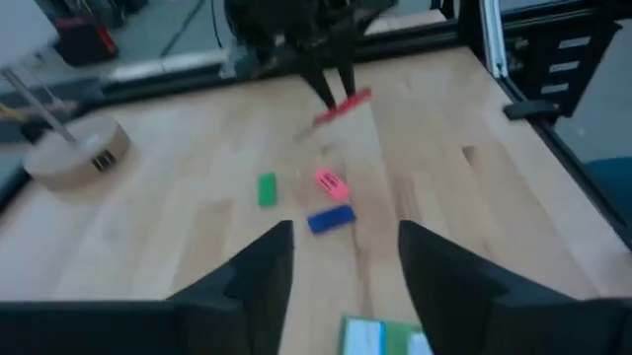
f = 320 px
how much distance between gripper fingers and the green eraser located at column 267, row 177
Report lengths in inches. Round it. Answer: 12
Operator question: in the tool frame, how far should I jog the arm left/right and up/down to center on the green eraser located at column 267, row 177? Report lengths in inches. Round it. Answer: left 3, down 3
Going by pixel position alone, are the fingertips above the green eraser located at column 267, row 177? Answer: no
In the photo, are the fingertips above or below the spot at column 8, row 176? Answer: below
